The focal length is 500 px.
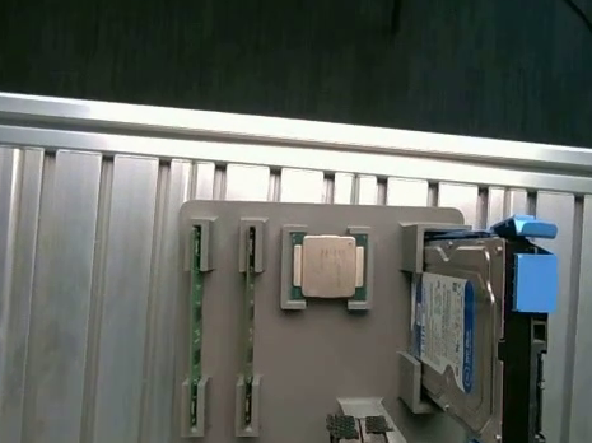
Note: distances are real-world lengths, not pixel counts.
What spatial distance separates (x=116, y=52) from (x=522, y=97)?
1005 millimetres

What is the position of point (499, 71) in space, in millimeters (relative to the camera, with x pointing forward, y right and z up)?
(1257, 522, 384)

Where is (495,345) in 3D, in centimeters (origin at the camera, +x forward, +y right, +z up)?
(21.9, 9.1, -5.6)

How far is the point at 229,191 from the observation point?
1.212 ft

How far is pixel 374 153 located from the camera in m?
0.379

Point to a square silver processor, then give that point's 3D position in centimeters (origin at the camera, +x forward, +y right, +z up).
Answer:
(326, 267), at (34.8, 2.2, -3.2)

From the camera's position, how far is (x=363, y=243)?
353 mm

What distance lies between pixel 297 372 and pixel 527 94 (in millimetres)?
1165

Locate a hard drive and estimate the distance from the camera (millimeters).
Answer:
(457, 335), 264 millimeters

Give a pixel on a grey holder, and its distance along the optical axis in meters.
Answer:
(310, 359), 0.357 meters

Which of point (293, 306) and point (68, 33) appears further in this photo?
point (68, 33)

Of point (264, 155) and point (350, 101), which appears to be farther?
point (350, 101)

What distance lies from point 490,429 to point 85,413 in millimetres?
276

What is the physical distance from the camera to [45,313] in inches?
14.24

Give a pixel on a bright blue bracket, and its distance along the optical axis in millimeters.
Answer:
[527, 278], 212 millimeters

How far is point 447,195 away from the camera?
14.77 inches

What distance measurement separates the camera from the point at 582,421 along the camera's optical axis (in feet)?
1.224

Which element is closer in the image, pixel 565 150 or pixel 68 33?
pixel 565 150

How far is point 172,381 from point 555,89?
4.158 ft

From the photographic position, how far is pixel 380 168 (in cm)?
37.6

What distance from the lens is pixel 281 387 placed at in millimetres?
355
